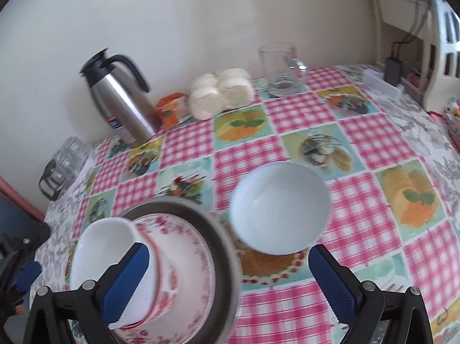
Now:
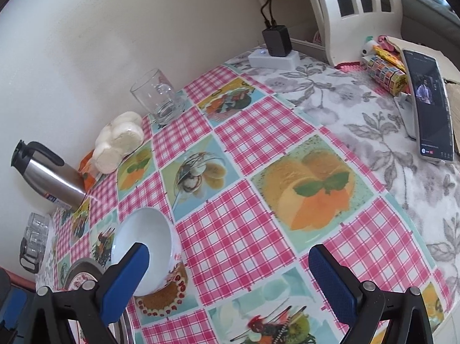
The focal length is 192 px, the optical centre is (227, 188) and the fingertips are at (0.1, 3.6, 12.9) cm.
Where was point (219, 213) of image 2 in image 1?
[347, 193]
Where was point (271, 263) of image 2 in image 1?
[385, 245]
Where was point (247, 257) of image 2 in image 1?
[369, 236]
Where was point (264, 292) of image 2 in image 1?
[378, 268]
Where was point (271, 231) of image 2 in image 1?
[388, 220]
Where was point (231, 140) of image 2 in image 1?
[355, 136]
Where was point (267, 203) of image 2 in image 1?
[386, 197]
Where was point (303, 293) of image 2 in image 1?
[403, 274]
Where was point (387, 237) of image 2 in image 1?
[449, 249]
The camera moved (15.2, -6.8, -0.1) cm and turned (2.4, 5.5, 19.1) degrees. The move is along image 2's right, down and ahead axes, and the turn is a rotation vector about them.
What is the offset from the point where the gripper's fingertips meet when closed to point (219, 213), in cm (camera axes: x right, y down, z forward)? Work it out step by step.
In image 1: (347, 193)
Lens distortion: too large to triangulate
Estimated depth ≈ 24.8 cm
Right of the camera = (x − centre x) × depth / focal length = (219 − 227) × 24.8 / 192 = -1.0 cm
Down from the camera = (y − centre y) × depth / focal length = (213 − 188) × 24.8 / 192 = 3.2 cm
From the fingertips = (right, down, depth) − fingertips = (-1.0, 3.2, 24.8) − (0.1, 3.6, 12.9) = (-1.1, -0.4, 11.9) cm
Between the fingers? no
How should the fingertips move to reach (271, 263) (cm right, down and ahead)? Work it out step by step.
In image 1: (385, 245)
Lens distortion: too large to triangulate
Estimated depth ≈ 19.3 cm
Right of the camera ≈ 4.8 cm
Down from the camera ≈ 8.2 cm
From the fingertips = (right, down, depth) − fingertips = (4.8, 8.2, 19.3) − (0.1, 3.6, 12.9) = (4.7, 4.6, 6.4) cm
Between the fingers? no
